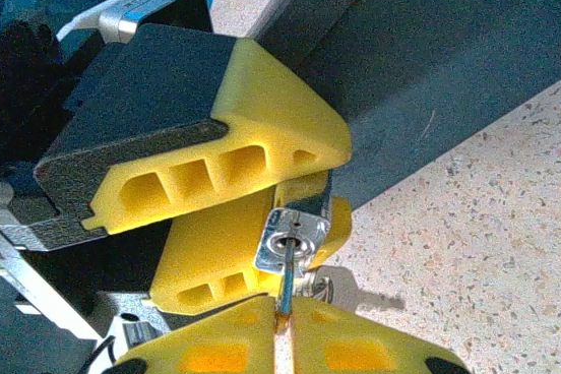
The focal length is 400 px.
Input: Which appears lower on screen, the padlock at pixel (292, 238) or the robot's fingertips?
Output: the robot's fingertips
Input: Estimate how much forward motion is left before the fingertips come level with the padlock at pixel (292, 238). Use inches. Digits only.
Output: 0.6
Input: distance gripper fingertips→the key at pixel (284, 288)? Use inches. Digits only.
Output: 0.3
